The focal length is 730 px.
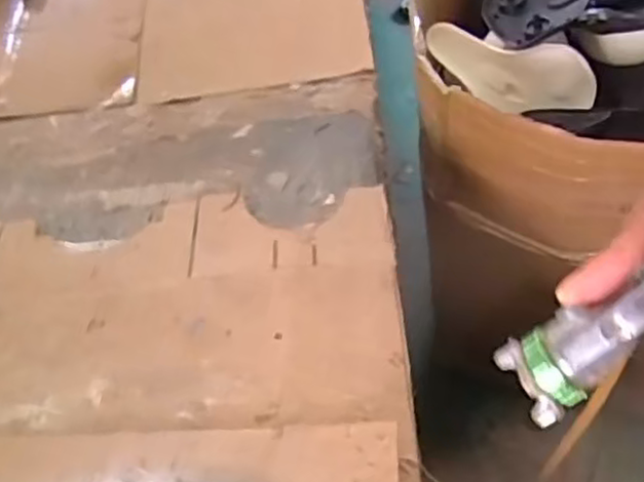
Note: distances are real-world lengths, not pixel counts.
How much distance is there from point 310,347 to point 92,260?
0.297 m

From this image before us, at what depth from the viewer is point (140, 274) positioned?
2.845 feet

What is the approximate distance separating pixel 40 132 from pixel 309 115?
402 millimetres

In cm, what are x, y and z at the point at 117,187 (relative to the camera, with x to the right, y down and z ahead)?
(-26.9, -7.3, 99.8)

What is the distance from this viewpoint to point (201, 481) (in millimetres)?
698

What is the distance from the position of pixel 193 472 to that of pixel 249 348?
0.459ft

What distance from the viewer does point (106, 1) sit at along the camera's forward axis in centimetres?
127.6

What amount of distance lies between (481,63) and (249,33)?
1.225 feet

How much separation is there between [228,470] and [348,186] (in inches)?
15.20

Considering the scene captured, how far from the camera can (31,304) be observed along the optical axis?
873 mm

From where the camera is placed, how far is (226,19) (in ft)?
3.946

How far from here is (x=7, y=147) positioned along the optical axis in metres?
1.100

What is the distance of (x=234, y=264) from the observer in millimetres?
846

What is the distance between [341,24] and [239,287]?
1.744 feet

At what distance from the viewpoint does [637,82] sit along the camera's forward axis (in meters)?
1.093

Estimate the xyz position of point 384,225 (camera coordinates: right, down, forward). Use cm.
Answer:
(8.0, -2.0, 88.9)

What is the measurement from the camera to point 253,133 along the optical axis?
3.373 ft

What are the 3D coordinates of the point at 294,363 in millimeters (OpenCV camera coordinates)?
(-27, 128, 767)
